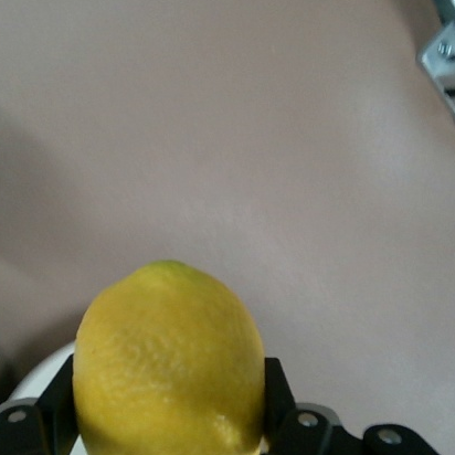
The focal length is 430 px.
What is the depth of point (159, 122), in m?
0.301
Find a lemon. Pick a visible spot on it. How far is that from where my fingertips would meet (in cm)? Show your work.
Where the fingertips would meet: at (174, 388), depth ≈ 16.4 cm
Lemon: at (169, 366), depth ≈ 12.3 cm
Ahead = object depth - fingertip depth = 12.3 - 16.4 = -4.1 cm
Right of the fingertips ≈ 0.1 cm
Down from the fingertips ≈ -2.2 cm
Straight-line distance = sqrt(ahead^2 + right^2 + down^2) = sqrt((-4.1)^2 + 0.1^2 + (-2.2)^2) = 4.7 cm
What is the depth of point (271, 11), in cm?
30.8
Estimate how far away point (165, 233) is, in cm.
32.0
